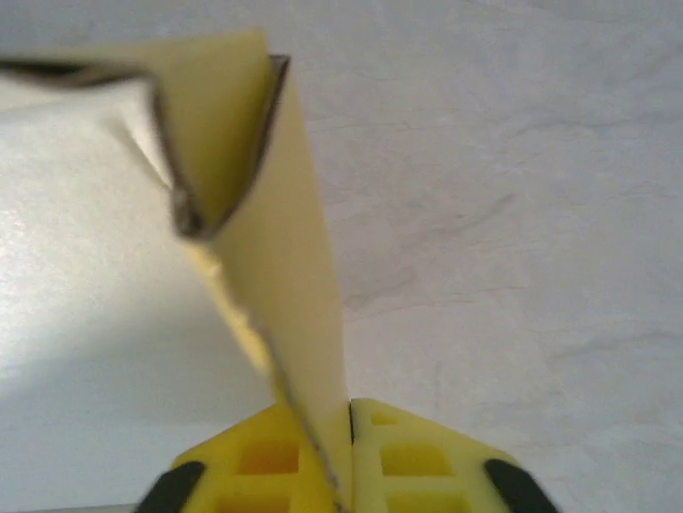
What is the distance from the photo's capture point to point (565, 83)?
1.053 ft

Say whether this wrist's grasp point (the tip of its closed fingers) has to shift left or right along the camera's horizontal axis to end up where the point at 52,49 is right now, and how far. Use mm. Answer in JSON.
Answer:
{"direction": "left", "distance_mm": 223}

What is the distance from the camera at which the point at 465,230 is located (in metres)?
0.317

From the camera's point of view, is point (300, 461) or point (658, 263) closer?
point (300, 461)

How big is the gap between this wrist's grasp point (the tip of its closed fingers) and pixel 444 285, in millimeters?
237

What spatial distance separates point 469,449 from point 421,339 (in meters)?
0.253

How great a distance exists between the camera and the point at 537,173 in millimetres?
319

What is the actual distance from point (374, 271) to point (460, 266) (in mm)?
65

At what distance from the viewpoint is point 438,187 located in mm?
319

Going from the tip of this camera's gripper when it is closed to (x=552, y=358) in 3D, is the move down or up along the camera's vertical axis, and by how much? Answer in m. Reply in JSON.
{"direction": "down", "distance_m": 0.040}

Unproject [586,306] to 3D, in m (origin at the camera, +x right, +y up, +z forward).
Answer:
(0.189, -0.036, 0.315)

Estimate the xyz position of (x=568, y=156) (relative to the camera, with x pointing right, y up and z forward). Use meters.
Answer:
(0.178, 0.078, 0.319)

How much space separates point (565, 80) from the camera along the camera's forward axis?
1.053 feet

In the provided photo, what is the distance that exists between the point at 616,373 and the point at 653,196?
13.8 centimetres

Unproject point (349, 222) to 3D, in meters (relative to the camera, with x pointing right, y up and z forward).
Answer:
(0.010, 0.027, 0.318)

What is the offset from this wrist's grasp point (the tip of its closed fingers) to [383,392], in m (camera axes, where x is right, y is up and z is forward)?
(0.034, -0.066, 0.220)

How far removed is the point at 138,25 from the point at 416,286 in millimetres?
297

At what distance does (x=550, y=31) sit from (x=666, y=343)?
0.254 meters

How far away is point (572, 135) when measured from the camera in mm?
319

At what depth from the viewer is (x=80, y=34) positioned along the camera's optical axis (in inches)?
12.81

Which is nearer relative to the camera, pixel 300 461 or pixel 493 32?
pixel 300 461

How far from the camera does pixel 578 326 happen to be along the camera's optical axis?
12.36 inches

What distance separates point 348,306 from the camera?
31.6 centimetres

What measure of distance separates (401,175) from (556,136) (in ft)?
0.404

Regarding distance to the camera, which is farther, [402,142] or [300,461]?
[402,142]
